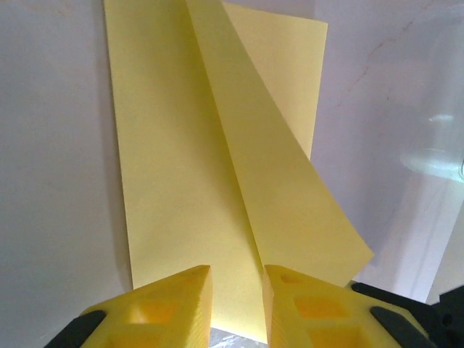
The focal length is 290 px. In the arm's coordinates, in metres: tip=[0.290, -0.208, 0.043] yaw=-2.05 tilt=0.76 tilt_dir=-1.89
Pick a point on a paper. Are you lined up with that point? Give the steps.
Paper: at (189, 177)
Going straight down, the gripper lands at: (191, 247)
Offset right in the picture ≈ 0.002 m
Offset up in the picture ≈ 0.029 m
Picture right, in the arm's axes = (cos(yaw), sin(yaw)) = (cos(-2.05), sin(-2.05)) = (-0.461, -0.887)
Picture up, in the arm's axes = (-sin(yaw), cos(yaw)) = (0.887, -0.461)
Move = offset right · picture right + offset up · picture up = 0.002 · (-0.461, -0.887) + 0.029 · (0.887, -0.461) = (0.025, -0.015) m
Target = tip + move = (0.290, -0.208) + (0.025, -0.015) = (0.315, -0.223) m
Length of the move = √(0.025² + (-0.015)²) = 0.029 m
Lined up (within 0.02 m)? 0.029 ≥ 0.02, so no
